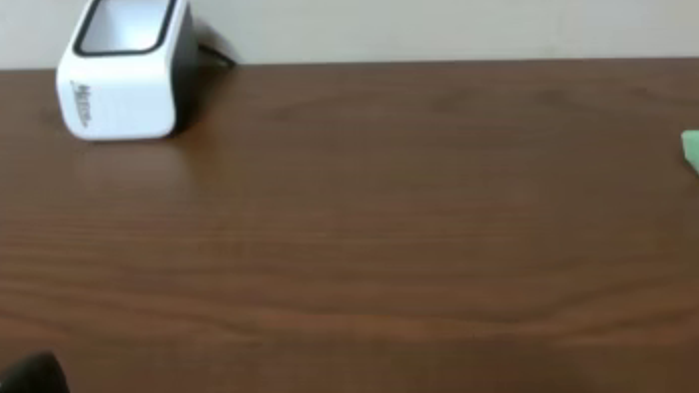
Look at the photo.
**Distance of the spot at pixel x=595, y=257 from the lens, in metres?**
about 0.36 metres

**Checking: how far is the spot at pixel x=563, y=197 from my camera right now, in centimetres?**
about 41 centimetres

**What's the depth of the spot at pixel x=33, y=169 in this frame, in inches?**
about 19 inches

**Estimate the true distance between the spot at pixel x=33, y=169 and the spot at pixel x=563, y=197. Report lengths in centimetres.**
about 38 centimetres

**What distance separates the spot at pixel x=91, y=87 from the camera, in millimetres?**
about 482 millimetres

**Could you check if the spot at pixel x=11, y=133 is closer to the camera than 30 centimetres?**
no

